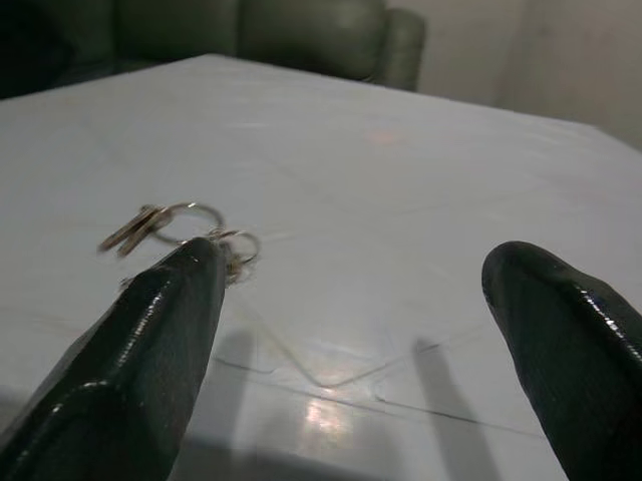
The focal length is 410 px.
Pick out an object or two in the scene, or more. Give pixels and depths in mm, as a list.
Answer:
- keys (180,228): 236 mm

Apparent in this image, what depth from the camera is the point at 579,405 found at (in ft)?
0.225

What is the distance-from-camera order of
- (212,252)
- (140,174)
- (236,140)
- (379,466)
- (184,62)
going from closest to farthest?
(212,252) → (379,466) → (140,174) → (236,140) → (184,62)

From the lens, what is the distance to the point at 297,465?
12.9 cm

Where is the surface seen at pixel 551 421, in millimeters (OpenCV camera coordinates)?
(43, 36, 76)

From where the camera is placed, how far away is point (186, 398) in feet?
0.245

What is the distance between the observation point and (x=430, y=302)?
0.208 metres

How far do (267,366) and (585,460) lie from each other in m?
0.115

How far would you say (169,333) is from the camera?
6.7cm

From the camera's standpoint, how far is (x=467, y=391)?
0.532 ft

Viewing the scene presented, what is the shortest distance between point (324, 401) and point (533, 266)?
0.096 m

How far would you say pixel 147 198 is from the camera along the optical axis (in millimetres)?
263

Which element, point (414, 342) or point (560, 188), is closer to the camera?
point (414, 342)

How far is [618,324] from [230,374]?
0.422ft

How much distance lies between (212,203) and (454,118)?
1.575 ft

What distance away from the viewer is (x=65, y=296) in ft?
0.591

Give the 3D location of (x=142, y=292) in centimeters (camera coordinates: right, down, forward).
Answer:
(-3.1, 1.0, 7.1)

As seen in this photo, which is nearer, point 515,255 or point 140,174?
point 515,255
